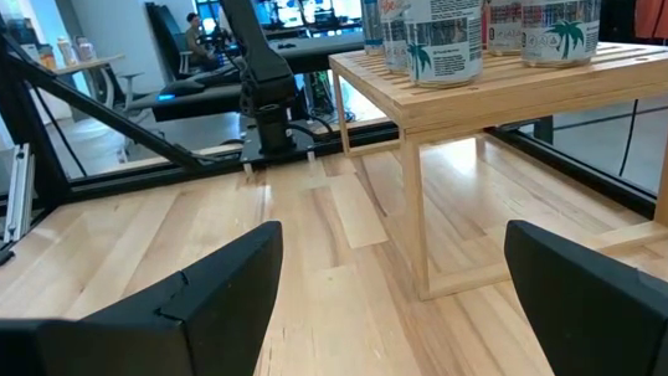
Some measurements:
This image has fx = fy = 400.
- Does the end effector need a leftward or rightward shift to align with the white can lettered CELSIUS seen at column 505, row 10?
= right
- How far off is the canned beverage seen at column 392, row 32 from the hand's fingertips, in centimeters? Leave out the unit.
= 29.2
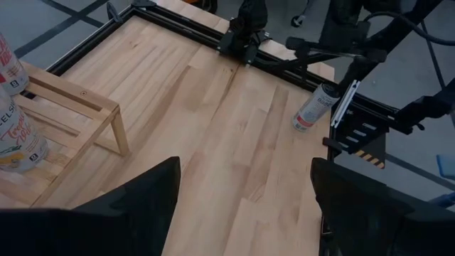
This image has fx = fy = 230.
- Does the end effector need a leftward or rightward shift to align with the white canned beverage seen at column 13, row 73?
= left
